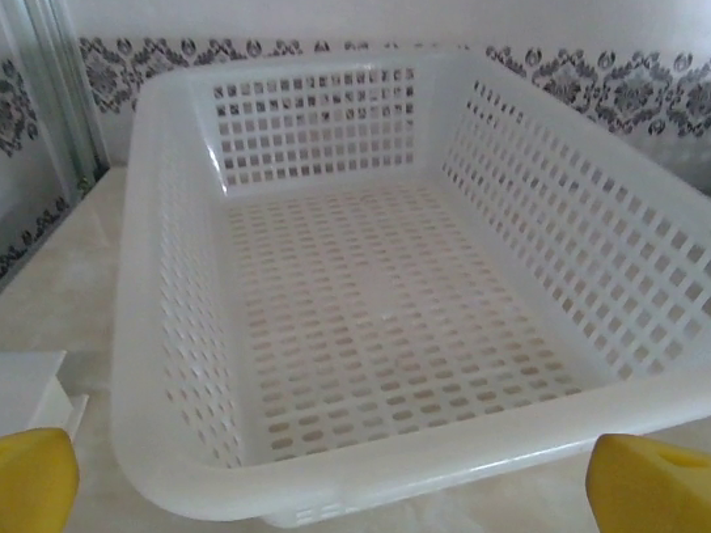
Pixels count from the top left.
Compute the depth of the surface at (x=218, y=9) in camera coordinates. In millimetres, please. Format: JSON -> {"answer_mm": 430}
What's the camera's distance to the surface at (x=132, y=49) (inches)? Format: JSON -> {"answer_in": 17.8}
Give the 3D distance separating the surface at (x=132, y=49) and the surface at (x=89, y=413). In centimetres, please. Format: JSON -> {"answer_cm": 33.6}
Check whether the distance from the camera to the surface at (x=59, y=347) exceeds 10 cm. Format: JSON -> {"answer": true}
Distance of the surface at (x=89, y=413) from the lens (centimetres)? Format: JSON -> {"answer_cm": 26.8}
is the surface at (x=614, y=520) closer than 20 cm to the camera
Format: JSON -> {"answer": true}
